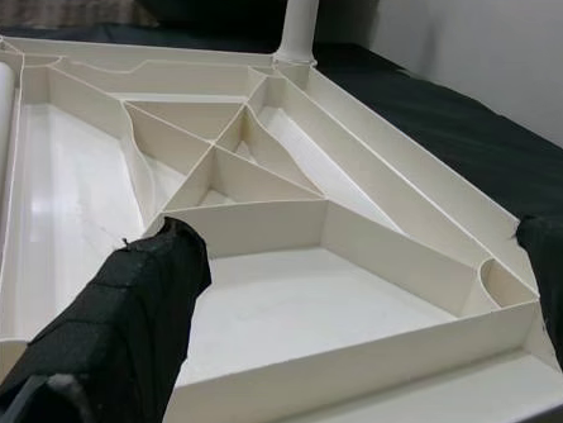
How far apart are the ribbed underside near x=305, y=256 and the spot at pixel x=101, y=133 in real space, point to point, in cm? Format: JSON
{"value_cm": 19.4}
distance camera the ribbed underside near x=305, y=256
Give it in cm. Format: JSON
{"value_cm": 30.1}
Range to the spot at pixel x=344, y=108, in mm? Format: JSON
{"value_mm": 492}
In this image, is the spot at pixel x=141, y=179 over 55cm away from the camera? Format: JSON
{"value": false}
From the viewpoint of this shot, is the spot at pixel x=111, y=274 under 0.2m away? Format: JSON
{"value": true}
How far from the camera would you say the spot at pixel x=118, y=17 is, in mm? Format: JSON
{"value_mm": 900}
